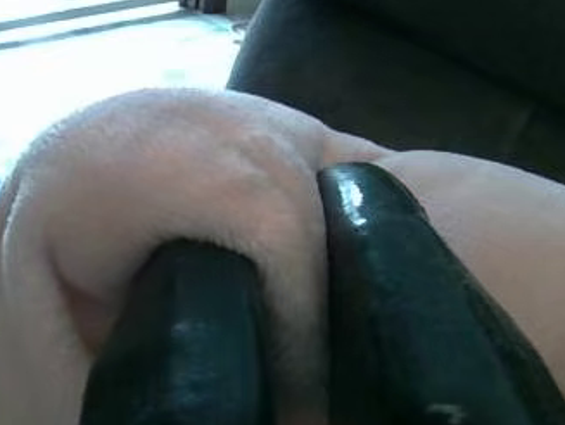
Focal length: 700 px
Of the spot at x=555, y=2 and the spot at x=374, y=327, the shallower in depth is the spot at x=374, y=327.
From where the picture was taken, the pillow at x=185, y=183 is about 7 cm away.
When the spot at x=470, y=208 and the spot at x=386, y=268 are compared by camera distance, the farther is the spot at x=470, y=208.
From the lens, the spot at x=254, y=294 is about 7 cm away.
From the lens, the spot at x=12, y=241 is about 8 cm away.
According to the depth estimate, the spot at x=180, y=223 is 7 cm from the camera.
